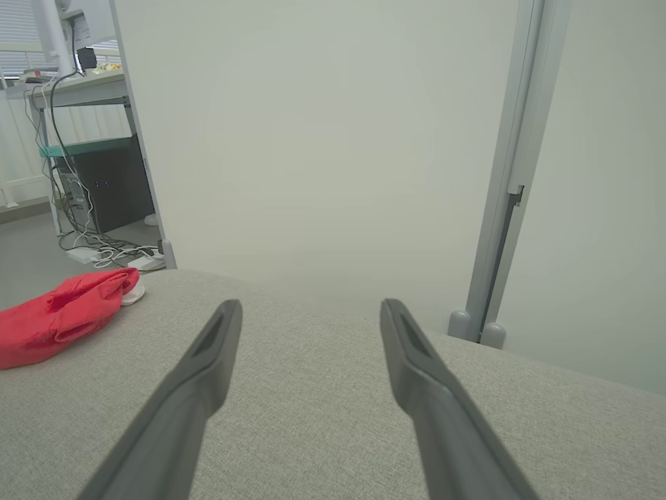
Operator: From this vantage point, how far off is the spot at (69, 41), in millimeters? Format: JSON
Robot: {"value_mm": 1429}
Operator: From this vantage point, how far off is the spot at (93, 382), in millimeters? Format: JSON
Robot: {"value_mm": 332}
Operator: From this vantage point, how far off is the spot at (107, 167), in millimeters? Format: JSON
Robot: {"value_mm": 2075}
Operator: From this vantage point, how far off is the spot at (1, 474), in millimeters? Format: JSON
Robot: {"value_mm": 237}
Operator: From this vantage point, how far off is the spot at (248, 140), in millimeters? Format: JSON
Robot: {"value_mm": 848}
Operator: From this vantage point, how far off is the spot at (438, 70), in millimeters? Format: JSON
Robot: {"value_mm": 605}
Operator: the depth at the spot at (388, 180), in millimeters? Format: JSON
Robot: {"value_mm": 709}
